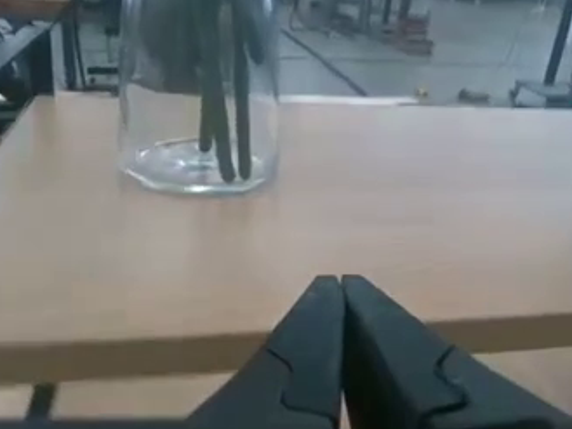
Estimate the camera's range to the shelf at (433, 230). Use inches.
7.1 in
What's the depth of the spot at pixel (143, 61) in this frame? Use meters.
0.189 m
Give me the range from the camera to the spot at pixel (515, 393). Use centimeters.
6.1 cm
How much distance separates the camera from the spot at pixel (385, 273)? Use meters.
0.153 m
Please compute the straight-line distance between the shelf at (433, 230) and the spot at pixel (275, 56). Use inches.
3.3 in
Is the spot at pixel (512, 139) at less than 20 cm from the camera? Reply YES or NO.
NO
